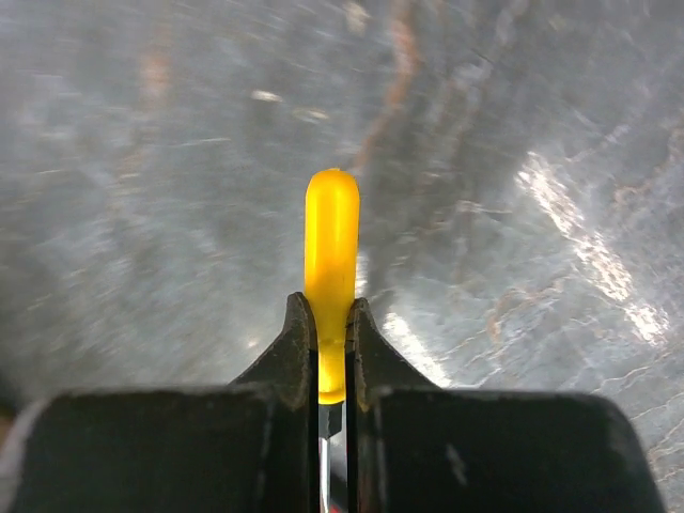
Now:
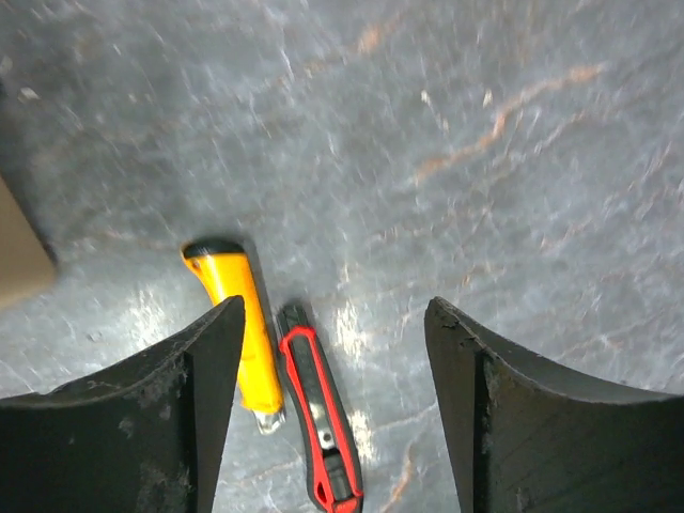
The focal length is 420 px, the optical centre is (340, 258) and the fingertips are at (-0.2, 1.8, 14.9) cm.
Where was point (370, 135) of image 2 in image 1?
[232, 200]
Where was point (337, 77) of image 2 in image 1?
[157, 156]
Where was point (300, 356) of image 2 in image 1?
out of view
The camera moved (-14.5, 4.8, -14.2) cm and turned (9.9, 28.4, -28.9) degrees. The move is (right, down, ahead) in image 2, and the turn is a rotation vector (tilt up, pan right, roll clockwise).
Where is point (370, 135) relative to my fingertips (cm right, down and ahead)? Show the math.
Same point in image 1: (232, 200)
Lens distortion: small
With the camera's turn undone = (232, 200) rotated by (-9.9, -28.4, 28.9) degrees = (8, 148)
Parallax in x = 8 - 370 = -362 px
Pixels from centre = 8 - 340 = -332 px
Depth = (focal length * move right - pixels from centre * move ahead) / parallax = (420 * (-14.5) - (-332) * (-14.2)) / (-362) = (-6090 - 4714.4) / (-362) = -10804.4 / (-362) = 29.8 cm
Right of the camera = (x - centre x) * depth / focal length = (370 - 340) * 29.8 / 420 = 2.1 cm
Down from the camera = (y - centre y) * depth / focal length = (135 - 258) * 29.8 / 420 = -8.7 cm
Offset = (right, down, depth) - fingertips = (2.1, -8.7, 29.8) - (-0.2, 1.8, 14.9) = (2.3, -10.5, 14.9) cm
Between the fingers? no
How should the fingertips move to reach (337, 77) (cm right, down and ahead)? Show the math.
Same point in image 1: (157, 156)
Lens distortion: small
With the camera's turn undone = (157, 156) rotated by (-9.9, -28.4, 28.9) degrees = (-62, 41)
Parallax in x = -62 - 337 = -399 px
Pixels from centre = -62 - 340 = -402 px
Depth = (focal length * move right - pixels from centre * move ahead) / parallax = (420 * (-14.5) - (-402) * (-14.2)) / (-399) = (-6090 - 5708.4) / (-399) = -11798.4 / (-399) = 29.6 cm
Right of the camera = (x - centre x) * depth / focal length = (337 - 340) * 29.6 / 420 = -0.2 cm
Down from the camera = (y - centre y) * depth / focal length = (77 - 258) * 29.6 / 420 = -12.8 cm
Offset = (right, down, depth) - fingertips = (-0.2, -12.8, 29.6) - (-0.2, 1.8, 14.9) = (0.0, -14.6, 14.7) cm
Between the fingers? no
